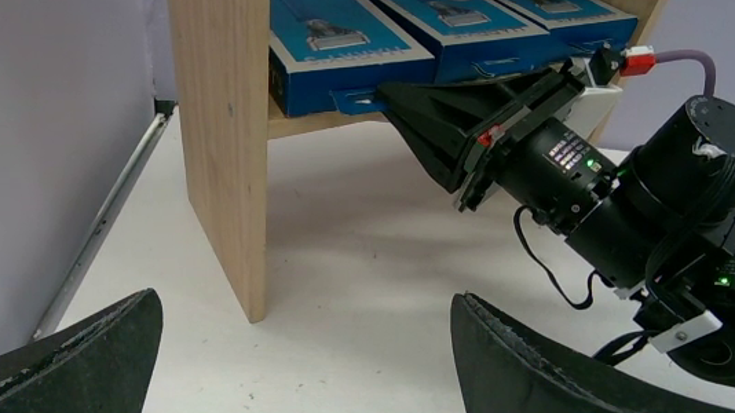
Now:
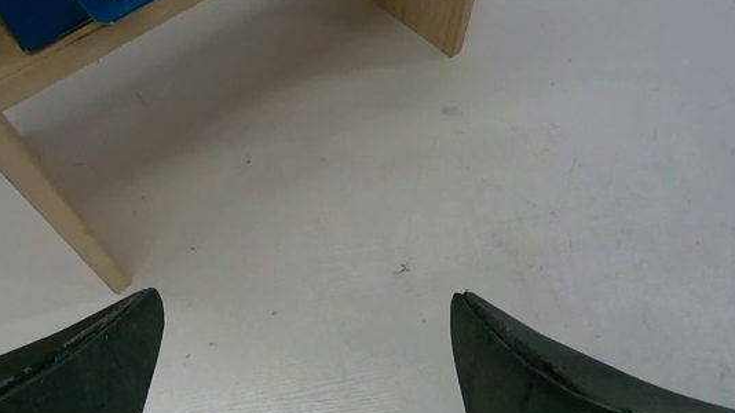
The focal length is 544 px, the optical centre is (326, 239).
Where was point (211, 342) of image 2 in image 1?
[322, 379]
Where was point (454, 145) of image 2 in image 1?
[546, 285]
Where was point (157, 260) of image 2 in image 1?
[289, 308]
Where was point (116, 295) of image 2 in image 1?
[250, 324]
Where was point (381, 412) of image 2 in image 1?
out of view
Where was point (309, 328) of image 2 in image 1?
[406, 391]
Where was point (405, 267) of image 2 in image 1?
hidden
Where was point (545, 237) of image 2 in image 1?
hidden
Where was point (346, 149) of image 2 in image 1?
[455, 267]
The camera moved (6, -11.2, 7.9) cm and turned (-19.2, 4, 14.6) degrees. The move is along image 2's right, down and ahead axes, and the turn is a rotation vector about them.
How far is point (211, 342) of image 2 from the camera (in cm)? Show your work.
Match in image 1: (322, 379)
Lens distortion: small
Corrected for the turn = (322, 379) rotated by (19.2, -4, -14.6) degrees = (296, 197)
Disparity in y = 197 − 342 = -145 px
Pixels from centre = 197 − 239 = -42 px
Depth = (focal length × move down − pixels from centre × move ahead) ÷ disparity = (544 × (-11.2) − (-42) × 7.9) ÷ (-145) = (-6092.8 − (-331.8)) ÷ (-145) = -5761 ÷ (-145) = 39.7 cm
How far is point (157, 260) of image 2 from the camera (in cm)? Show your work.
Match in image 1: (289, 308)
Lens distortion: small
Corrected for the turn = (289, 308) rotated by (19.2, -4, -14.6) degrees = (245, 138)
Disparity in y = 138 − 260 = -122 px
Pixels from centre = 138 − 239 = -101 px
Depth = (focal length × move down − pixels from centre × move ahead) ÷ disparity = (544 × (-11.2) − (-101) × 7.9) ÷ (-122) = (-6092.8 − (-797.9)) ÷ (-122) = -5294.9 ÷ (-122) = 43.4 cm
